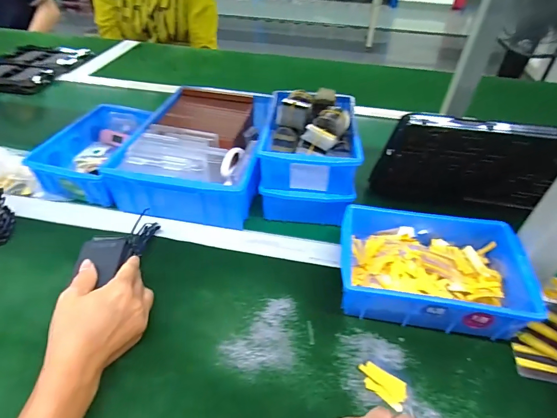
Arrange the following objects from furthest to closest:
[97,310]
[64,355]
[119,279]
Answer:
[119,279] → [97,310] → [64,355]

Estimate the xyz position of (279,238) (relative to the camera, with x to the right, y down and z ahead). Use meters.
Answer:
(0.002, 0.042, 0.489)

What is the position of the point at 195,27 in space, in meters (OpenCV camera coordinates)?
(-0.287, -0.629, 1.190)

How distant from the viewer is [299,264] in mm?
455

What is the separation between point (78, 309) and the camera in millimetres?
313

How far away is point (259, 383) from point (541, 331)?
0.304m

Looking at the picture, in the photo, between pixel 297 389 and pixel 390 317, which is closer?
pixel 297 389

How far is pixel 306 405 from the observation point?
0.326 meters

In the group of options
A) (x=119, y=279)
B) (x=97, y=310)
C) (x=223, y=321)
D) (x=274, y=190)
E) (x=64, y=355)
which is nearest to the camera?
(x=64, y=355)

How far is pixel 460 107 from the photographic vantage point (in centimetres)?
73.0

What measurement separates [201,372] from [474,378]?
0.281 metres

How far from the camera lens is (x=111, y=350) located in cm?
31.3

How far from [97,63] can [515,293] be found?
1.095 metres

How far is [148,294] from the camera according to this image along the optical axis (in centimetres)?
38.3

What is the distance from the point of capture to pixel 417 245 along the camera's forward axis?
449 mm

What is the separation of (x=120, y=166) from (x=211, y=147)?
0.132m

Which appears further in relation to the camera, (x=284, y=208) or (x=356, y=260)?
(x=284, y=208)

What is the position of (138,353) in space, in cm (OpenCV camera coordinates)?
(-14.5, 15.0, 35.7)

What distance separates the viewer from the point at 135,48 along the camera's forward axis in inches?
42.05

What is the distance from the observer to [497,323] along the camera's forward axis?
0.355 meters

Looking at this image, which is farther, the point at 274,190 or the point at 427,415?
the point at 274,190

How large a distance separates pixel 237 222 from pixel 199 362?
195mm

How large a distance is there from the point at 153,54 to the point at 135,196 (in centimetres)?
72.6
